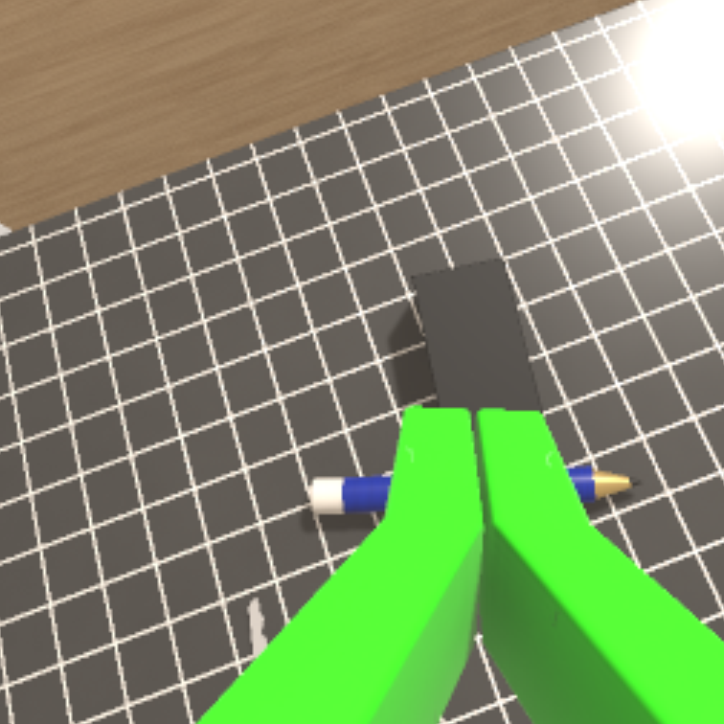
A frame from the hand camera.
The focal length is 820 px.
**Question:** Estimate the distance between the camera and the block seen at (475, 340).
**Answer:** 37.7 cm

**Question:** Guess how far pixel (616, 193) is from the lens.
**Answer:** 41.4 cm

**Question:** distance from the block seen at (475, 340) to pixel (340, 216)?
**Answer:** 10.7 cm

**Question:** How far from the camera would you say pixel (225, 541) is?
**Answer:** 41.0 cm

